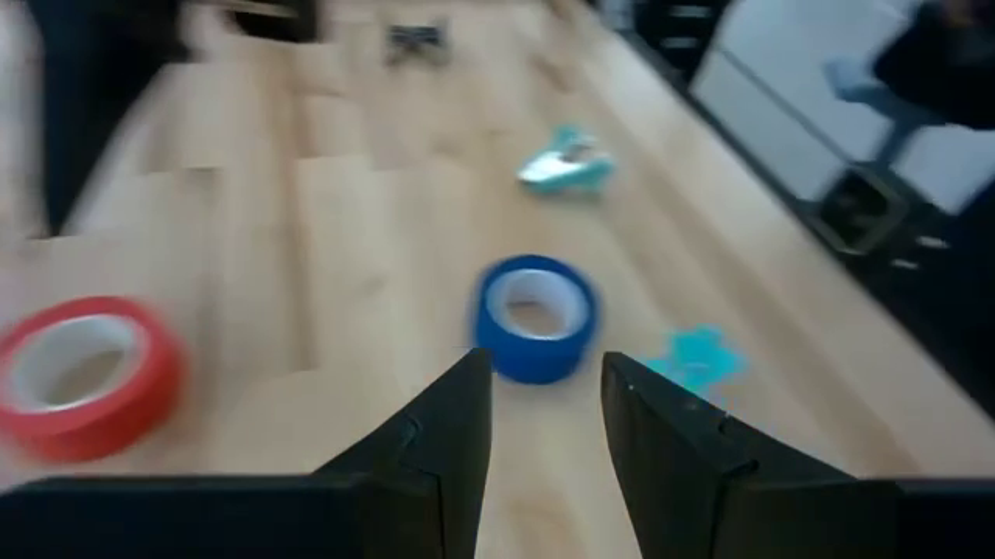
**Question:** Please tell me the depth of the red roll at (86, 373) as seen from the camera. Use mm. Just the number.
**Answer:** 214

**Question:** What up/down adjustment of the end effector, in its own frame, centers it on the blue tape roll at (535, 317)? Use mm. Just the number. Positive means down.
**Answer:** +51

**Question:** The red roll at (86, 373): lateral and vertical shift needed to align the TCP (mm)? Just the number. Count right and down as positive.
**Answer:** (-189, +53)

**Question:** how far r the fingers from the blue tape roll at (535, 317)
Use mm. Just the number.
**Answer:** 156

